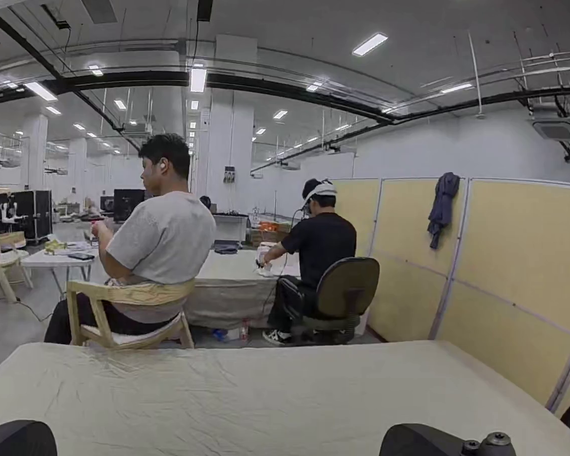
Q: The point at [232, 64] to the point at [413, 181], how far?
(A) 5.68 m (B) 12.45 m (C) 59.89 m (D) 27.31 m
A: A
Q: Please estimate how far the point at [426, 314] lies from the point at [74, 151].
(A) 8.66 m (B) 5.06 m (C) 2.96 m
A: A
Q: Which has the lower depth value, the point at [161, 54] or the point at [413, 181]?
(A) the point at [161, 54] (B) the point at [413, 181]
A: B
Q: What's farther from the viewpoint: the point at [232, 64] or the point at [312, 169]?
(A) the point at [232, 64] (B) the point at [312, 169]
A: A
Q: How far away does the point at [74, 151] sit from the point where this was shot?
(A) 10.76 m (B) 18.00 m (C) 6.43 m (D) 3.85 m
A: C
Q: Estimate depth: the point at [426, 314].
(A) 1.04 m (B) 1.87 m
A: B
Q: How far would I have to move to get from the point at [438, 224] to the point at [312, 169] in a straight line?
(A) 1.23 m (B) 4.16 m (C) 2.26 m
A: C
Q: Looking at this photo, what's the depth of the point at [438, 224]?
(A) 1.85 m (B) 1.10 m
A: A
